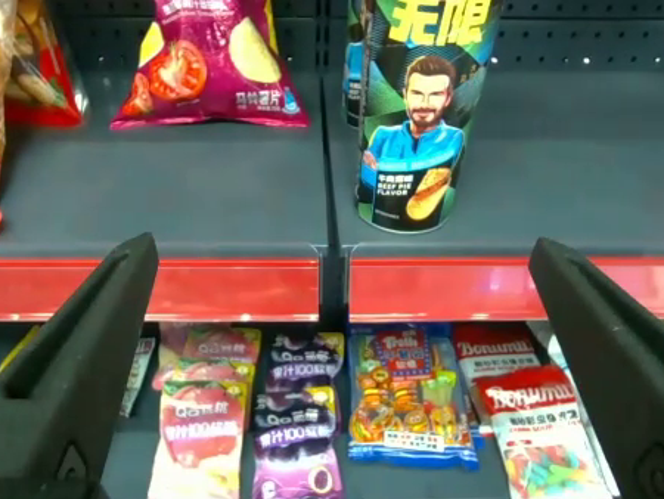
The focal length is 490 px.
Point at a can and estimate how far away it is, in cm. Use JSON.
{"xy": [427, 36], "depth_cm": 22.6}
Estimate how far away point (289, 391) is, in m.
0.660
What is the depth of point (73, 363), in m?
0.084
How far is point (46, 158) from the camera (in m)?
0.375
